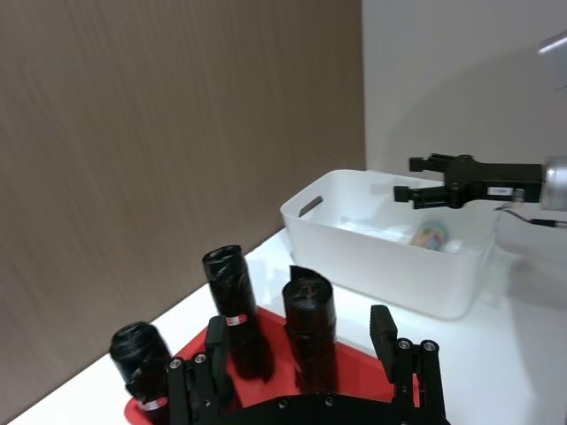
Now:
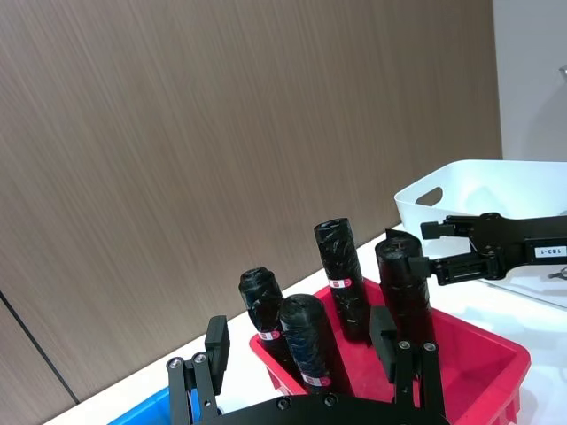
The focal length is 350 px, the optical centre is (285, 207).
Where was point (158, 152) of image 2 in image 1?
out of view
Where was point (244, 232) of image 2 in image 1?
[106, 257]
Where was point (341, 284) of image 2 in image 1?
[236, 321]
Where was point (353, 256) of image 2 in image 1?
[248, 288]
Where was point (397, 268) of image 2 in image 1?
[309, 319]
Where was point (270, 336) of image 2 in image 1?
[155, 405]
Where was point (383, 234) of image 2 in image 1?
[263, 242]
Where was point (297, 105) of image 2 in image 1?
[173, 103]
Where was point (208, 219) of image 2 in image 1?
[54, 246]
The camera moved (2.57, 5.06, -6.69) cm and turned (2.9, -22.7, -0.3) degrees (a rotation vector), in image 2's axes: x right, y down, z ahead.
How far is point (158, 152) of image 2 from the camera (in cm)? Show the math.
Same point in image 1: out of view, so can't triangulate
Depth by eye ≈ 50.6 cm
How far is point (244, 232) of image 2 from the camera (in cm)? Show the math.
Same point in image 1: (106, 257)
Lens distortion: small
Corrected for the turn = (106, 257) rotated by (-2.9, 22.7, 0.3) degrees = (257, 269)
Parallax in y = 269 − 232 = 37 px
Pixels from centre = 269 − 207 = 62 px
Depth = (focal length × move down − pixels from centre × move ahead) / parallax = (350 × 5.06 − 62 × (-6.69)) / 37 = (1771 − (-414.78)) / 37 = 2185.78 / 37 = 59.1 cm
